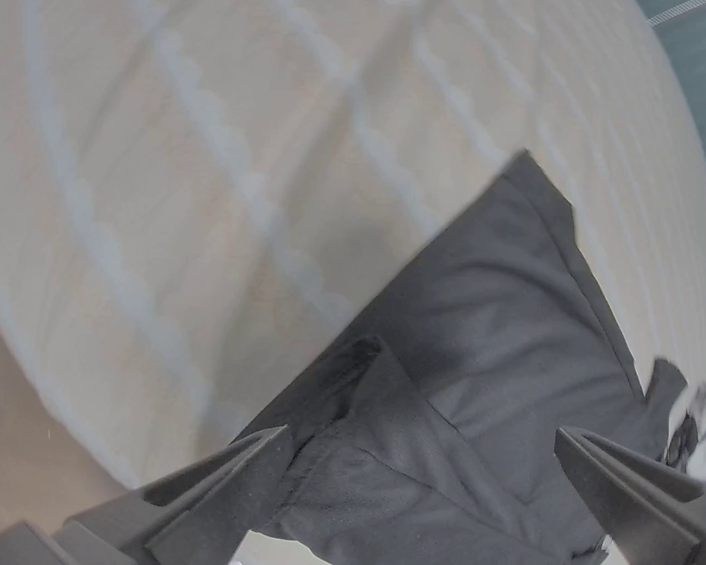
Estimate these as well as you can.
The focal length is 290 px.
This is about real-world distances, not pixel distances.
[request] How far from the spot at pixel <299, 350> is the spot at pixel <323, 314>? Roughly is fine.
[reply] Roughly 2 centimeters
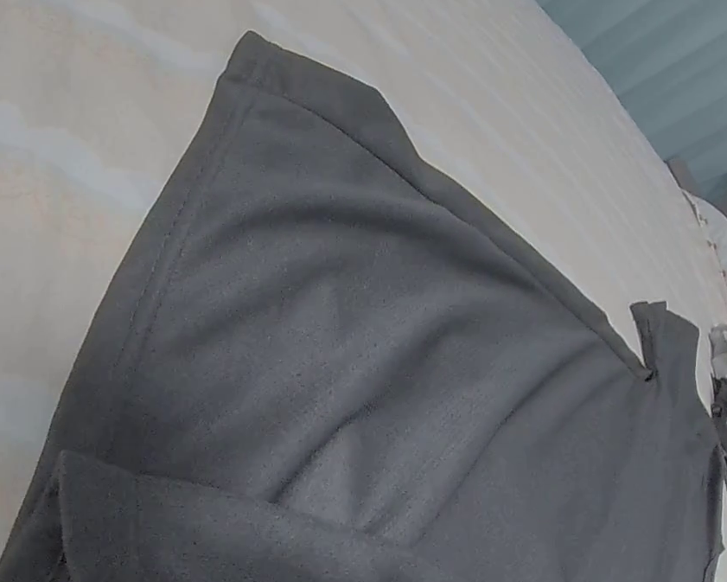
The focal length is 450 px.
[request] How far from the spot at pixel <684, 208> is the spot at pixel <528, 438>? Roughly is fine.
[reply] Roughly 125 centimeters
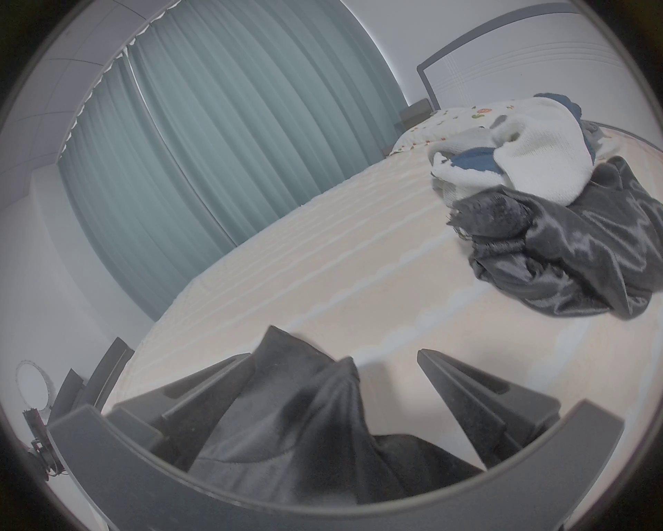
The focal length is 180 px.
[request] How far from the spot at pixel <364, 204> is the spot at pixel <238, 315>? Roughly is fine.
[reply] Roughly 35 centimeters
